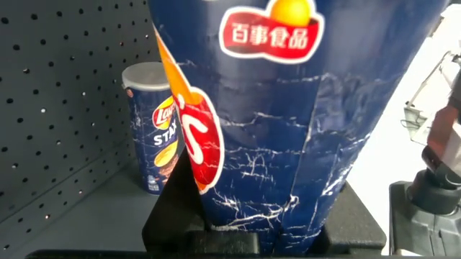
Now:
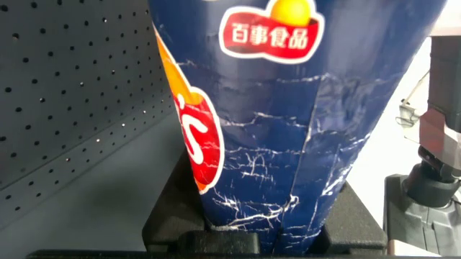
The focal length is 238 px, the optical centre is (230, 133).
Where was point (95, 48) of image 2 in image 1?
[99, 75]
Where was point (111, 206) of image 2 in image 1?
[117, 224]
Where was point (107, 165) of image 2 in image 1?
[113, 184]
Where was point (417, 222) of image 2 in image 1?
[423, 230]
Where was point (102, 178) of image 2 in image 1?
[109, 197]
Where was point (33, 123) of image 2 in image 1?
[43, 149]
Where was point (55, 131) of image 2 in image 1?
[63, 154]
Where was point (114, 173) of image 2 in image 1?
[120, 191]
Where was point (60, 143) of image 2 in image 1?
[68, 166]
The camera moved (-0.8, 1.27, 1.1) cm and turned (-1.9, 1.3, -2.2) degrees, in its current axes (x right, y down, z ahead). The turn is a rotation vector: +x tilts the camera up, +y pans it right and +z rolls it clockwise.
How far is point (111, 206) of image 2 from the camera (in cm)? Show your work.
Same point in image 1: (117, 224)
Lens distortion: small
With the camera's turn undone = (117, 224) rotated by (1.9, -1.3, 2.2) degrees = (108, 212)
Parallax in y = 212 - 206 = 6 px, too small to triangulate
Depth by eye ~ 33.8 cm
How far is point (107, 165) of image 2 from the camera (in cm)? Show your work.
Same point in image 1: (113, 184)
Lens distortion: small
With the camera's turn undone = (113, 184) rotated by (1.9, -1.3, 2.2) degrees = (105, 172)
Parallax in y = 172 - 165 = 7 px, too small to triangulate
Depth by eye ~ 39.4 cm
